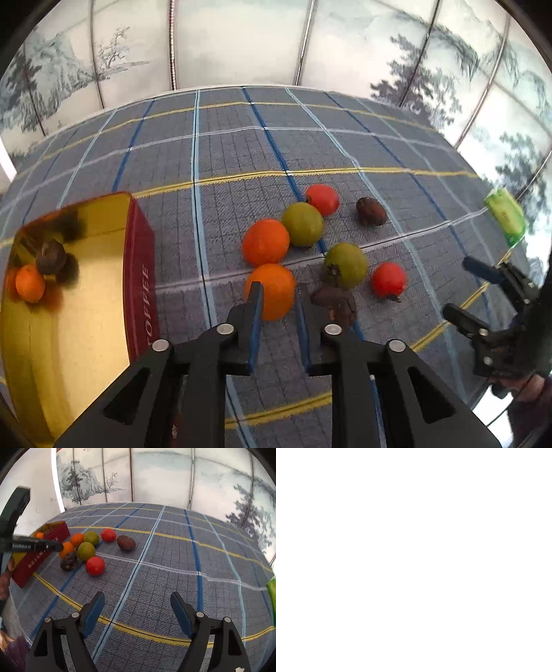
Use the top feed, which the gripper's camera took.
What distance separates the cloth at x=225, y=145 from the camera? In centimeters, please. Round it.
Its depth is about 25 cm.
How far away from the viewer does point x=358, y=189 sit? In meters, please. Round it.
I'd say 0.24 m.
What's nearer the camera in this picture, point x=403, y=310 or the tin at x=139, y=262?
Should be the tin at x=139, y=262.
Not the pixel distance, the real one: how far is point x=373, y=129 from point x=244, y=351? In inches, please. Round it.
Just about 17 in.
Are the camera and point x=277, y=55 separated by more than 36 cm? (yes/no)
yes
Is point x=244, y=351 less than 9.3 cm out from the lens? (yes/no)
yes
